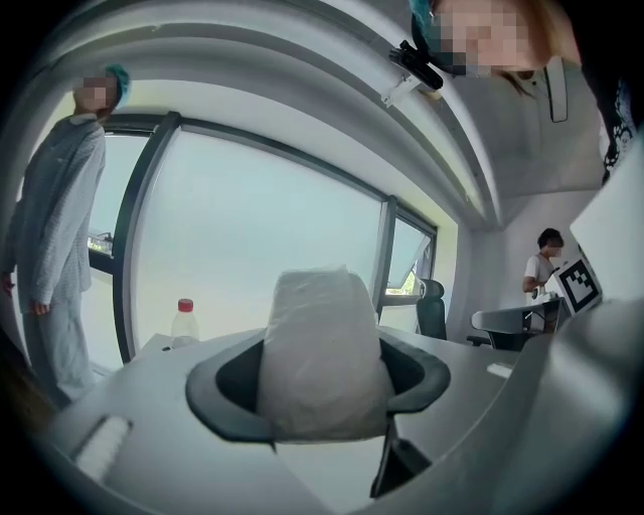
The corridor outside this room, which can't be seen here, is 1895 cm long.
Prompt: What distance is the spot at (349, 243) from the camera at, in inches? Return JSON.
Response: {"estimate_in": 44.3}

Prompt: Which would the camera see as farther away: the packet seen at (322, 351) or the spot at (284, 254)? Return JSON.
Response: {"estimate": "spot at (284, 254)"}

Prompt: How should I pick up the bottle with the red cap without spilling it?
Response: Keep it upright, grip gently

Prompt: I'd like the distance from the camera to the spot at (338, 167). Give it in inches. Return JSON.
Response: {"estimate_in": 38.2}

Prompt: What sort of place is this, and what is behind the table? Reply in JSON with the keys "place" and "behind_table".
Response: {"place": "indoor room", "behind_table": "large windows"}

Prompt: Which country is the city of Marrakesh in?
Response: Marrakesh is in Morocco.

Prompt: How far is the spot at (409, 242) from where the picture was taken, in inches? Return JSON.
Response: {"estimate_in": 65.0}

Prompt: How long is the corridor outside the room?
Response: The corridor is 1895 cm long.

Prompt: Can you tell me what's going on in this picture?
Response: A fisheye view shows a white wrapped object in front of the camera on a pale table, with people around the room, two of them in blue-green caps, and large frosted windows behind.

